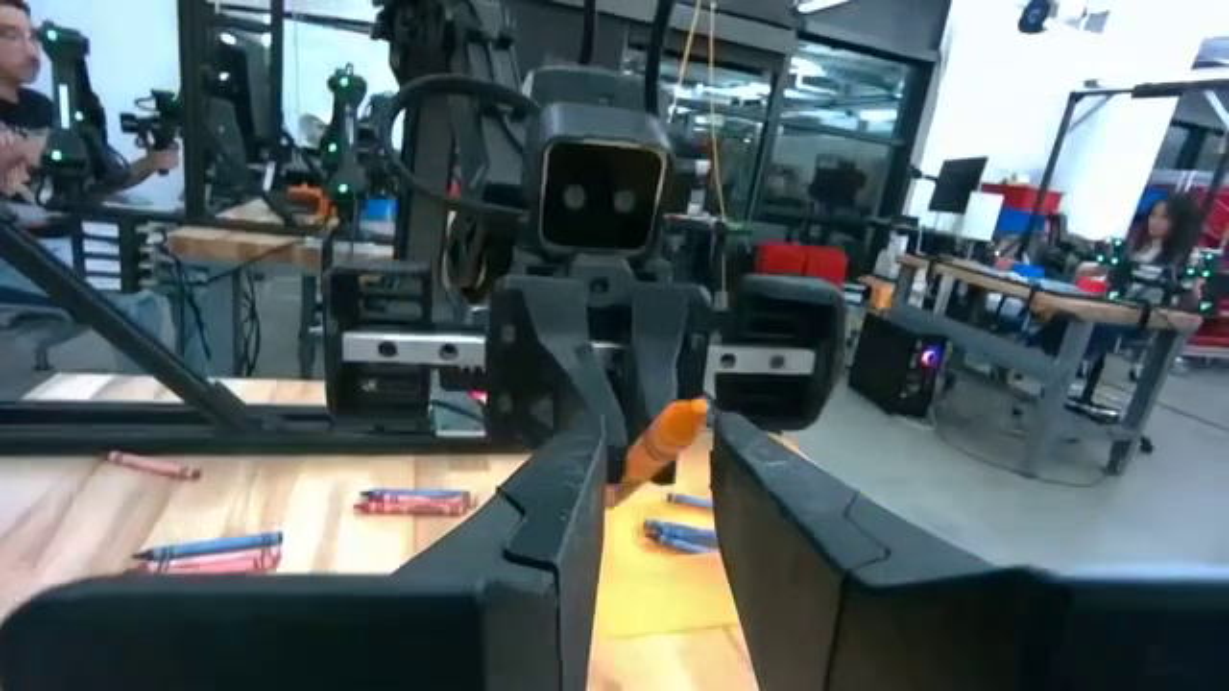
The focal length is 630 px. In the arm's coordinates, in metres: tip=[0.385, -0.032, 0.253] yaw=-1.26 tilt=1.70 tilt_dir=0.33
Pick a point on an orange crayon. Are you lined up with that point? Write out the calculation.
Orange crayon: pixel (676, 428)
Spot straight below the gripper: below the picture
Offset right in the picture: about 0.003 m
Offset up in the picture: about 0.020 m
Picture right, in the arm's axes = (cos(yaw), sin(yaw)) = (cos(-1.26), sin(-1.26)) = (0.306, -0.952)
Picture up, in the arm's axes = (-sin(yaw), cos(yaw)) = (0.952, 0.306)
Move = offset right * picture right + offset up * picture up = 0.003 * (0.306, -0.952) + 0.020 * (0.952, 0.306) = (0.020, 0.003) m
Target = tip + move = (0.385, -0.032) + (0.020, 0.003) = (0.405, -0.029) m
Length of the move = sqrt(0.020^2 + 0.003^2) = 0.02022 m
Lined up (within 0.02 m)? 0.02022 >= 0.02, so no
